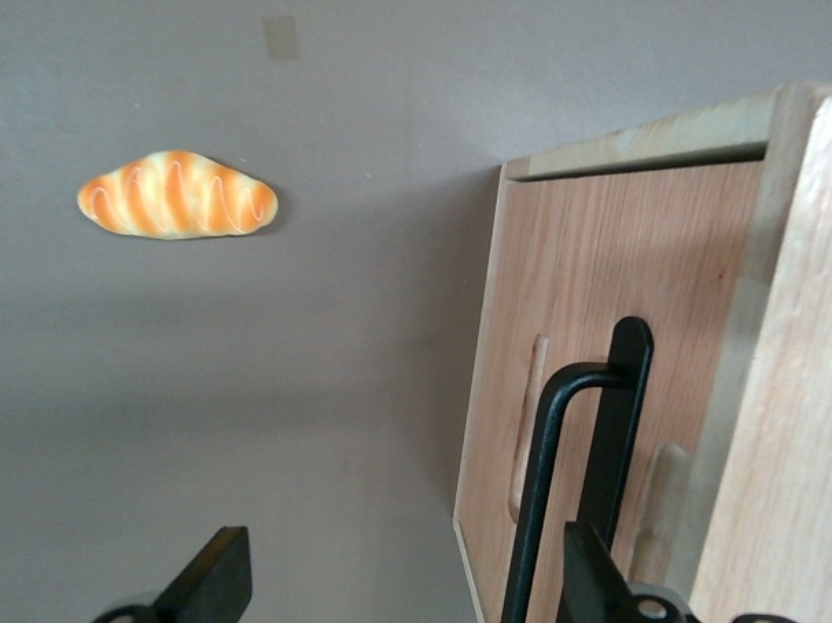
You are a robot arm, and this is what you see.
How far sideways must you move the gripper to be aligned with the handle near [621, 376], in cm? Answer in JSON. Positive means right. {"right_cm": 8.3}
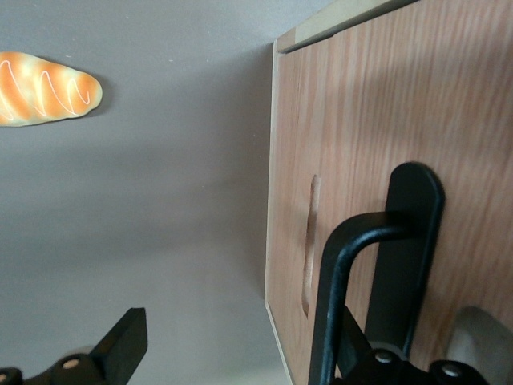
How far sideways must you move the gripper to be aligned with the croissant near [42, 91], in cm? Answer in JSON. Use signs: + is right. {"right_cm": -18.3}
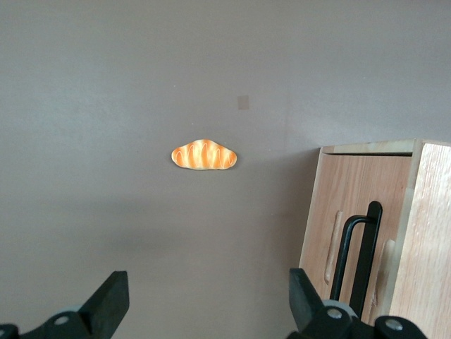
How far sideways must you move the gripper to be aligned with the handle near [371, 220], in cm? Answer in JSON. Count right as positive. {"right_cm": 19.0}
